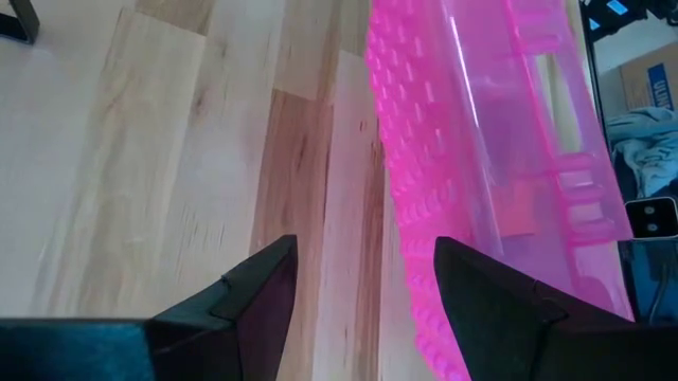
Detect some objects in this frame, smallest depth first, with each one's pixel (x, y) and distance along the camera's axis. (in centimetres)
pink translucent plastic bin: [476, 156]; 11.0 cm
black electronic device: [656, 217]; 36.2 cm

